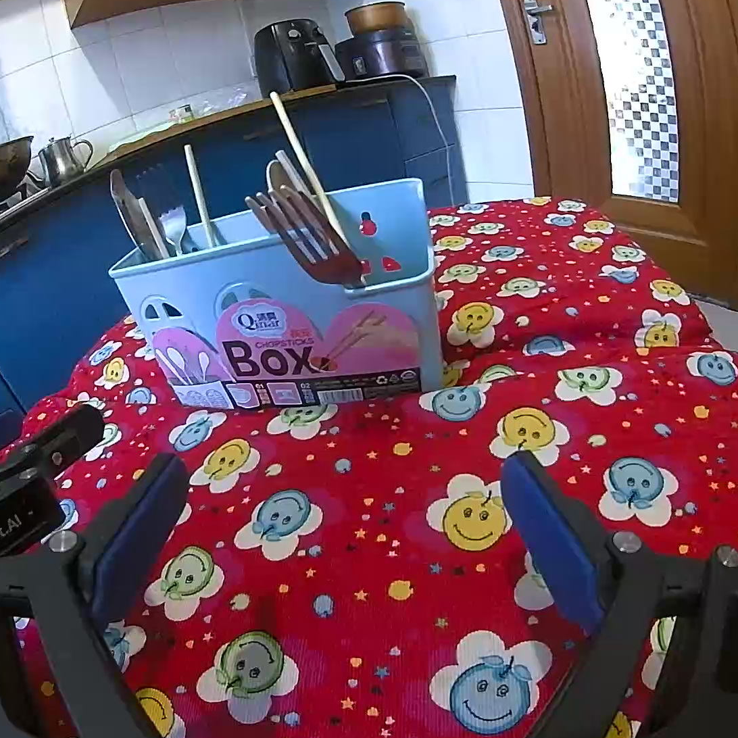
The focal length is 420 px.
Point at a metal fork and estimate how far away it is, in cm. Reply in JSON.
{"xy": [313, 242], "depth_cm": 17.2}
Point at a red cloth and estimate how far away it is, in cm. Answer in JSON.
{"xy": [361, 626], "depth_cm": 12.6}
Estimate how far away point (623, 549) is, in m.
0.057
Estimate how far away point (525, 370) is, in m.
0.243
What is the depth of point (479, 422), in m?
0.197
